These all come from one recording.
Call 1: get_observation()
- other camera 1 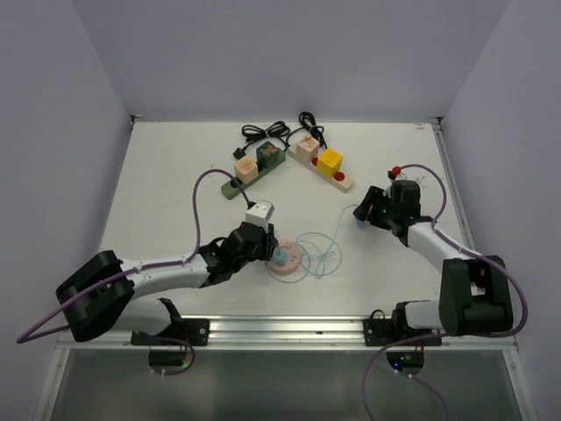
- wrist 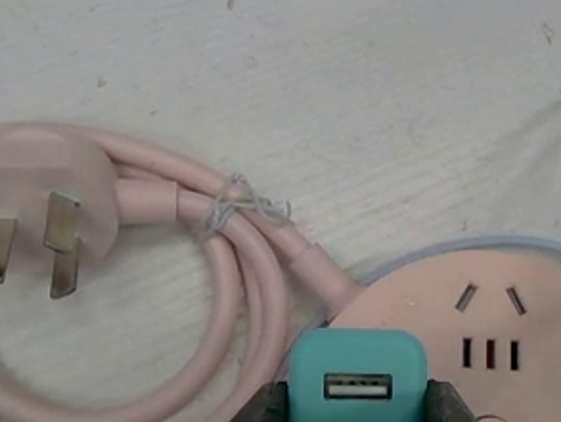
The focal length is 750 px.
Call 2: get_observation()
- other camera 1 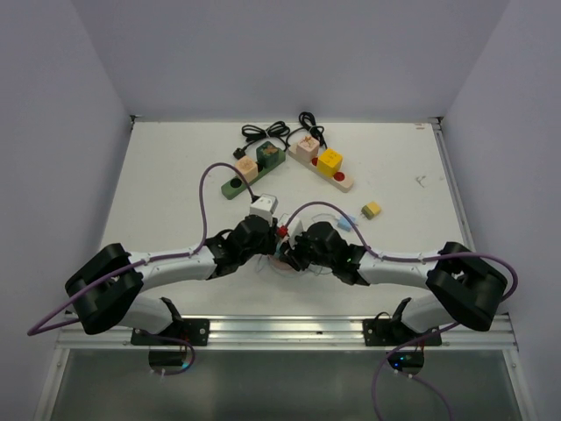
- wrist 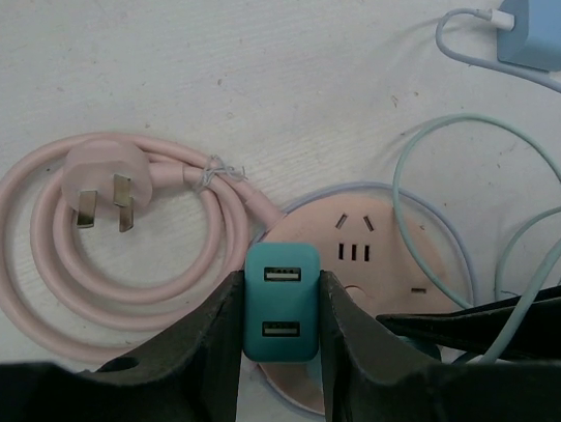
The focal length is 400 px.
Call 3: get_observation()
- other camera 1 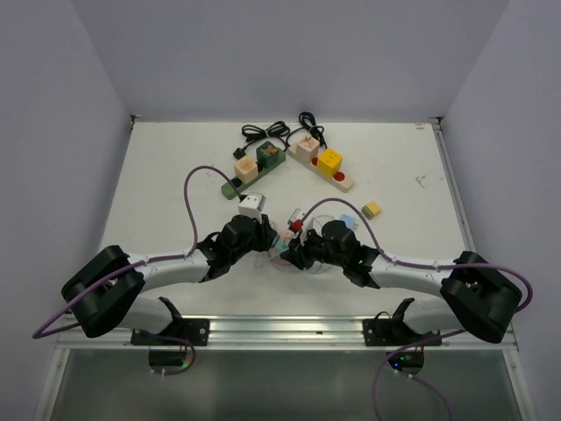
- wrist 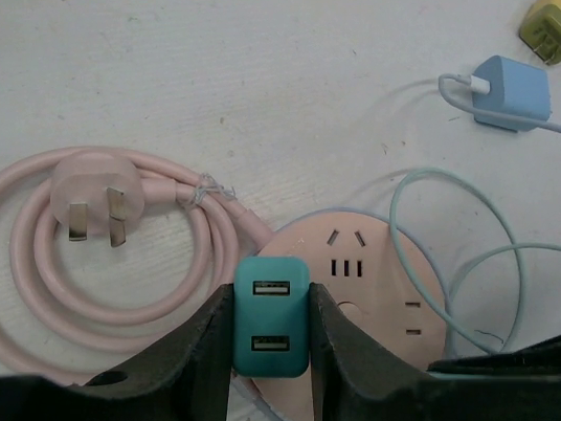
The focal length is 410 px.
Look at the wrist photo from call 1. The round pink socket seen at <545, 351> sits 18.1 cm from the camera.
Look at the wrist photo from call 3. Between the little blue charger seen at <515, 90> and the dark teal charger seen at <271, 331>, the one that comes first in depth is the dark teal charger.
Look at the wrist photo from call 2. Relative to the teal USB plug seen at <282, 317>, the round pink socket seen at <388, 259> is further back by 5.5 cm.
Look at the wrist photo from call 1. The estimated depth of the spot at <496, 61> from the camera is 23.4 cm.
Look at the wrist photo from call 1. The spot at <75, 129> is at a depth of 21.0 cm.
